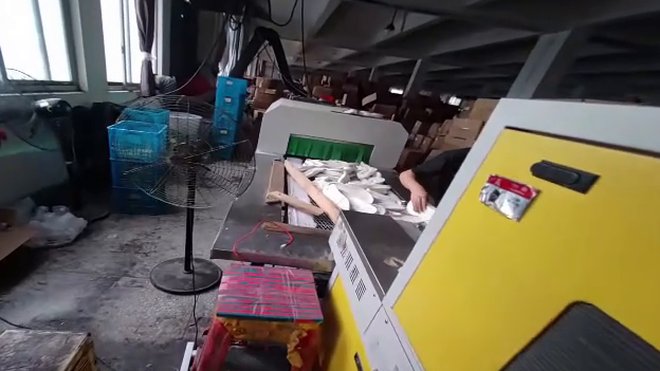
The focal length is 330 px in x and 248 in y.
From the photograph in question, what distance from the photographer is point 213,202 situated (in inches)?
124.82

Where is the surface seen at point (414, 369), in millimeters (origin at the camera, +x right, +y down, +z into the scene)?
(154, 446, 584)

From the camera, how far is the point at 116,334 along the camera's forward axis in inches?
55.28

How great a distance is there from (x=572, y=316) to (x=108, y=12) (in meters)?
4.073

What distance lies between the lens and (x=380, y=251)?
101.6 centimetres

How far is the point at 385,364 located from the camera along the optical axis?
682mm

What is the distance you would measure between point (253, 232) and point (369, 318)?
0.707 metres

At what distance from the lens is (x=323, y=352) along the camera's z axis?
112.2 centimetres

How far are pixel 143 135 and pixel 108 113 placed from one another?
0.825m

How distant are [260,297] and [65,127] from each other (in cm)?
214.8

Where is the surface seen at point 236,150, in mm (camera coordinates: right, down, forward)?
(-1455, -702, 5095)

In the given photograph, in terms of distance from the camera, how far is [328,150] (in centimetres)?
321.3

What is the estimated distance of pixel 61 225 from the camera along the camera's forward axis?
1990 millimetres

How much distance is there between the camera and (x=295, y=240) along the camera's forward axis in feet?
4.497

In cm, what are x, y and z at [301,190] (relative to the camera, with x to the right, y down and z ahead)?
(-18.9, 4.9, 212.6)

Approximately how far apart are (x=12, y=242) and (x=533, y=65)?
7744mm

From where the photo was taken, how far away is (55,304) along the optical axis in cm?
152.4

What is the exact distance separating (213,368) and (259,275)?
396mm

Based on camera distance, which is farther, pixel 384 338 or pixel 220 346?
pixel 220 346
